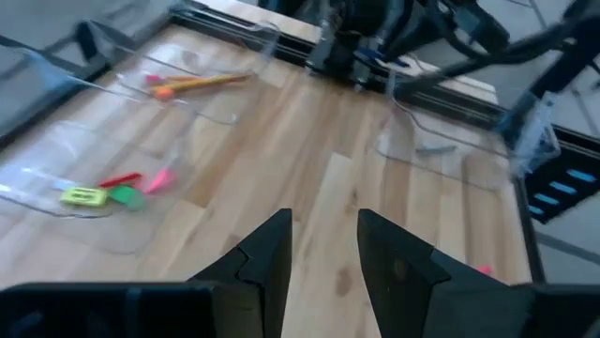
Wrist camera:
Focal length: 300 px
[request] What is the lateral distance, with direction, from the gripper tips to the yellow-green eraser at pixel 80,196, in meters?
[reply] left 0.285 meters
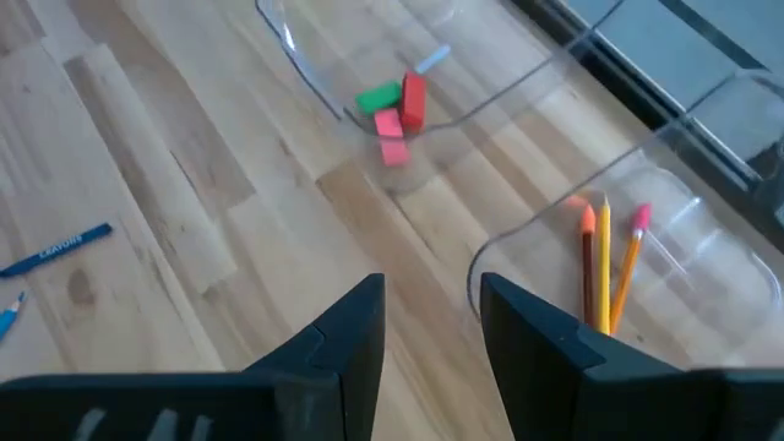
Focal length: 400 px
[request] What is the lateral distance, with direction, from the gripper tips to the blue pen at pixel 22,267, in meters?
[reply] left 0.307 meters
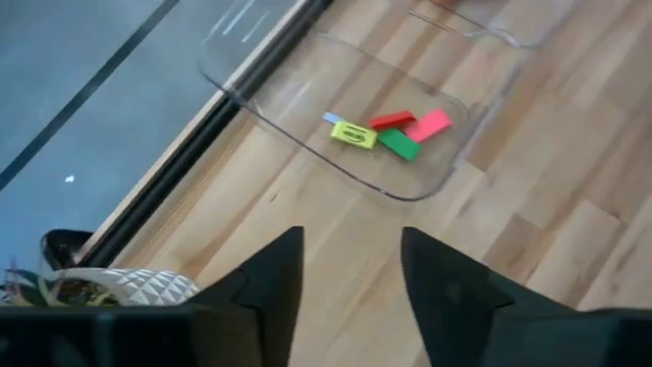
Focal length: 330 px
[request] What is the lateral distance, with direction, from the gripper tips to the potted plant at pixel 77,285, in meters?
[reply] left 0.201 meters
